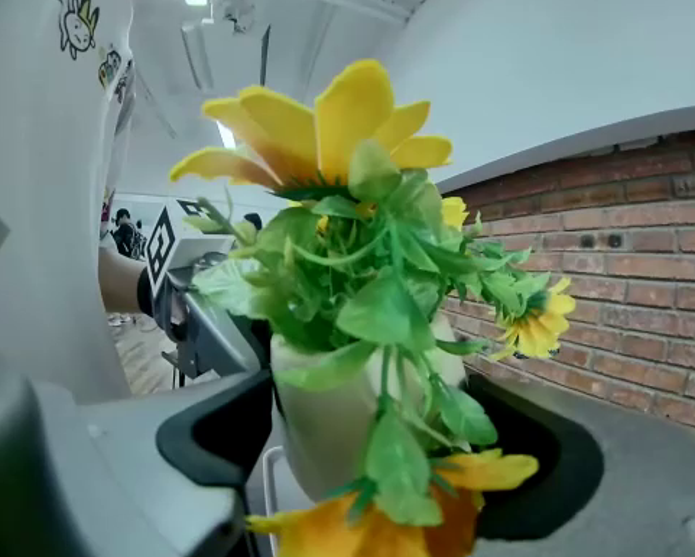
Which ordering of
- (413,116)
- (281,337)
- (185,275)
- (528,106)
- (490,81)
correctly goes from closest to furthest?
(413,116) < (281,337) < (185,275) < (528,106) < (490,81)

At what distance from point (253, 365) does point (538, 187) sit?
2.475 feet

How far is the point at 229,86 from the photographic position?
1864 millimetres

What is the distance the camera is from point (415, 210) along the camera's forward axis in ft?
0.264

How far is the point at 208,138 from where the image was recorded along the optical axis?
7.880ft

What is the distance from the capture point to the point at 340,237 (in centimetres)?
8.3

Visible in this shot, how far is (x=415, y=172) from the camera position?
0.263 ft

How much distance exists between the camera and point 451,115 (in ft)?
2.015

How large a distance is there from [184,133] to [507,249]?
3629mm

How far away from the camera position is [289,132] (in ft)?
0.214

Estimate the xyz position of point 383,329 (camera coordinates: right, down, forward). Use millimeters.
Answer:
(12, 17, 71)

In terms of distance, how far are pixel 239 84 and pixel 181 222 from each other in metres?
2.963

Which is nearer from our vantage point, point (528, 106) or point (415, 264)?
point (415, 264)

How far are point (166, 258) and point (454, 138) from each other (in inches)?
32.62

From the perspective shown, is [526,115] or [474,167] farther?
[474,167]

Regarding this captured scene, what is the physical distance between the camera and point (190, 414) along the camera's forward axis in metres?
0.055

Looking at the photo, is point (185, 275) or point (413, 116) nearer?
point (413, 116)

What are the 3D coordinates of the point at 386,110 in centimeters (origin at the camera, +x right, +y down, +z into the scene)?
(1.2, -5.6, 6.1)

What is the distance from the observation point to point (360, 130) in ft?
0.218

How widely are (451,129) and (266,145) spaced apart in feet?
2.714

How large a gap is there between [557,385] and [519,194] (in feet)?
1.839

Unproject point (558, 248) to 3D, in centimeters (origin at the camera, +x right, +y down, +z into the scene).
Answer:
(55.0, -7.7, 42.1)

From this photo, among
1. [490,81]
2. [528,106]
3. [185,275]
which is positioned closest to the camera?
[185,275]
